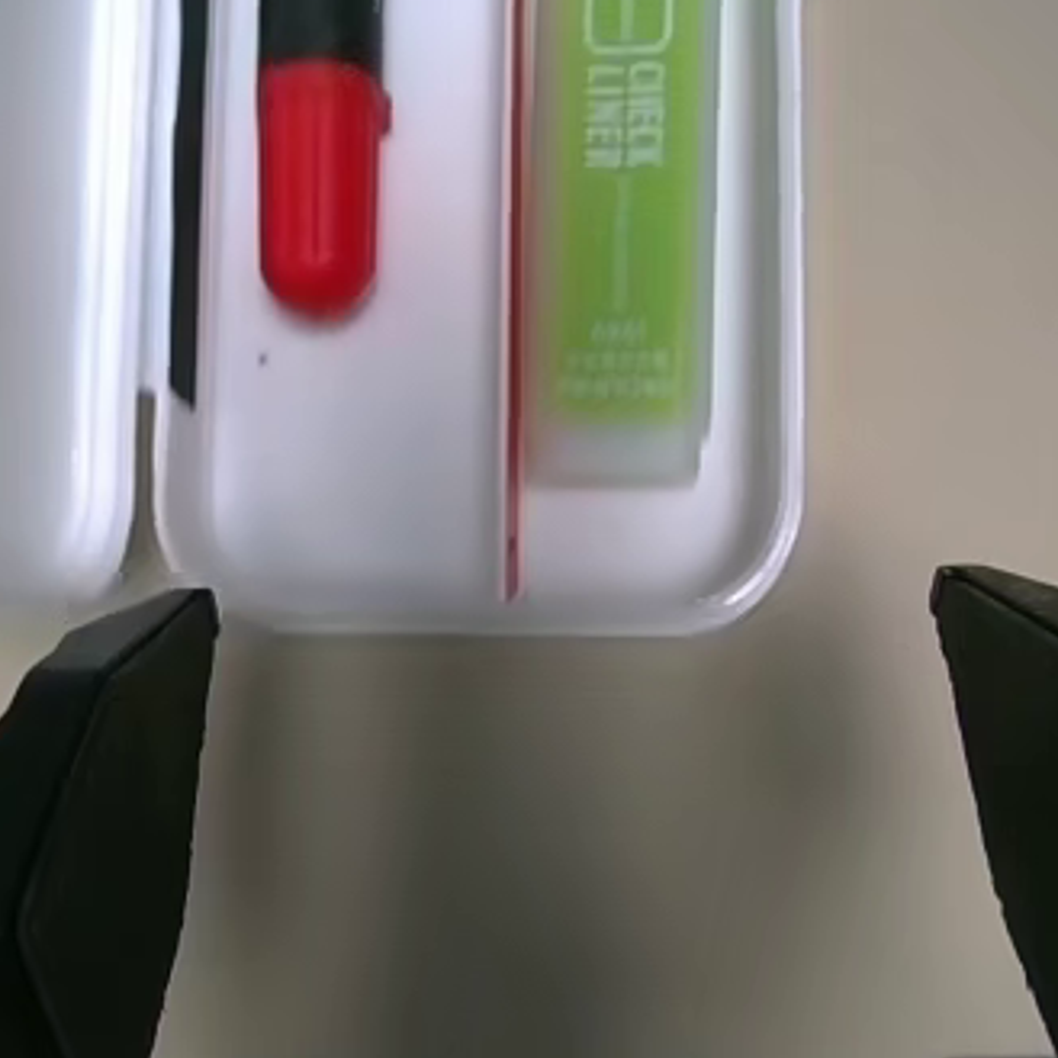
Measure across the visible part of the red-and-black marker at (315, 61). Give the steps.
Real span ≈ 1.6 cm
Edge pixels: (262, 61), (381, 61)
Span in the image = 381 - 262 = 119 px
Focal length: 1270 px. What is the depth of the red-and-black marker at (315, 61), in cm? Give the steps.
Depth = focal length × real span / span in the image = 1270 × 1.6 / 119 = 17.1 cm
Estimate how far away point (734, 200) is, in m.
0.172
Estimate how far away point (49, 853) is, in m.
0.084
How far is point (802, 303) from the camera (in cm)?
17.0
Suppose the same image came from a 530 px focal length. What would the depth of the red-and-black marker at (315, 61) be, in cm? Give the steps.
Depth = focal length × real span / span in the image = 530 × 1.6 / 119 = 7.1 cm
